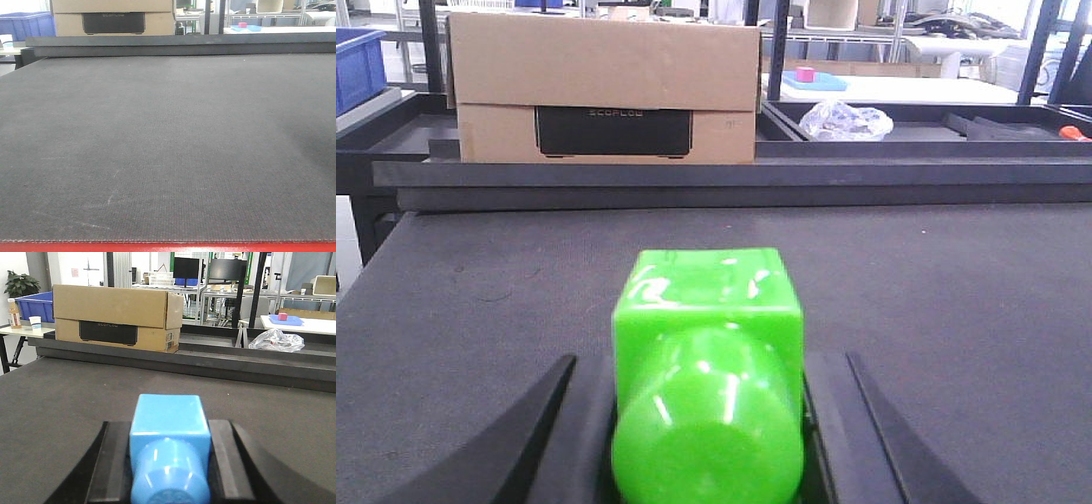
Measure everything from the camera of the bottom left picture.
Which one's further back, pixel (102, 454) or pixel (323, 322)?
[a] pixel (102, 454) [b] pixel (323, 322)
b
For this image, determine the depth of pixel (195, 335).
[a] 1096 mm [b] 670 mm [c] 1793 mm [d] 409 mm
c
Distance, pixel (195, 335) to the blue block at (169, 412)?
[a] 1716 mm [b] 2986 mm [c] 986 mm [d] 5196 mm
a
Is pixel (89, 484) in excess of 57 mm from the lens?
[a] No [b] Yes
b
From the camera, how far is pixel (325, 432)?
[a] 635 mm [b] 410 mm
a
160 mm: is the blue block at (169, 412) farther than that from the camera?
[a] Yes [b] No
b
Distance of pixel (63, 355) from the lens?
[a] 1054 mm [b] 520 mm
a
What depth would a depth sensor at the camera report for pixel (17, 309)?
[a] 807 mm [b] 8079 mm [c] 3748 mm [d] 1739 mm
d
